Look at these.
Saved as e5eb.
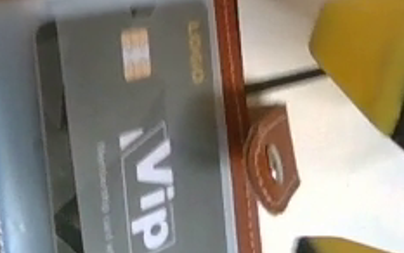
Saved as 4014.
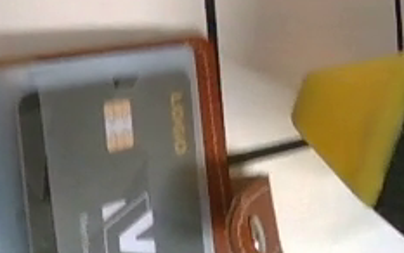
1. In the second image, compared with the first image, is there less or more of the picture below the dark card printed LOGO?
less
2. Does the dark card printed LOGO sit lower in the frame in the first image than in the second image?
no
